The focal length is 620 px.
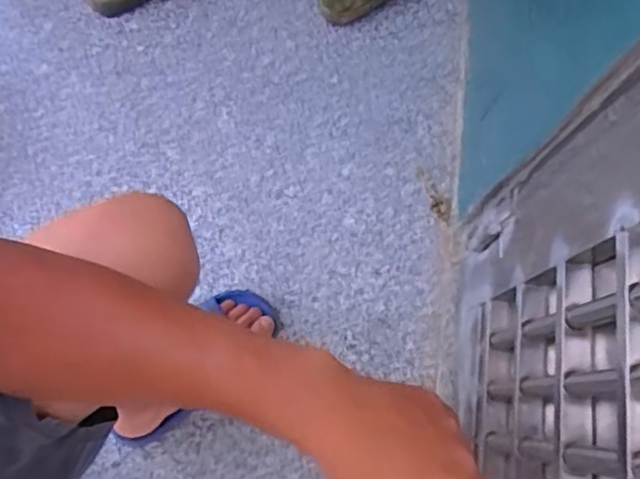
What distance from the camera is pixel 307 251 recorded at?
2.899 feet

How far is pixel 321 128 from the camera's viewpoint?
3.070 feet

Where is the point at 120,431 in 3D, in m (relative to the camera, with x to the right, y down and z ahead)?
(-0.242, 0.231, 0.742)

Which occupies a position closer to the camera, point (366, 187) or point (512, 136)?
point (512, 136)

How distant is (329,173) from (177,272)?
543 mm

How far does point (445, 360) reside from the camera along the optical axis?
86.1cm

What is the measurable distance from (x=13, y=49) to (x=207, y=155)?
1.137 ft

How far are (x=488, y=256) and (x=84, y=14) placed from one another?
70.3 centimetres

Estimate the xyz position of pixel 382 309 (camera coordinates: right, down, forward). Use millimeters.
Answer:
(82, 95, 874)

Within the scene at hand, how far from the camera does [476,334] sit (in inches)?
30.38

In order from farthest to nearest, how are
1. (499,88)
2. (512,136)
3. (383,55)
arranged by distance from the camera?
(383,55)
(499,88)
(512,136)

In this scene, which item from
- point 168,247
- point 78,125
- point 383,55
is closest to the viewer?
point 168,247

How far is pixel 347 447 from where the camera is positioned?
1.142ft

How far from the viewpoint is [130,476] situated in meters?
0.78

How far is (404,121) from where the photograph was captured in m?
0.95

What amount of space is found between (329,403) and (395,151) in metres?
0.63

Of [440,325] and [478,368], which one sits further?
[440,325]

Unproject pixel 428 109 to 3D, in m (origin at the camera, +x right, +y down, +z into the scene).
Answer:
(0.160, -0.199, 0.950)

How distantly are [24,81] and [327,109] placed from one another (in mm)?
464

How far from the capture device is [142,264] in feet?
1.24

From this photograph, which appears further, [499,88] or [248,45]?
[248,45]

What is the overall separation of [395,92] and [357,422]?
70.1 centimetres

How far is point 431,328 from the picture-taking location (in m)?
0.87
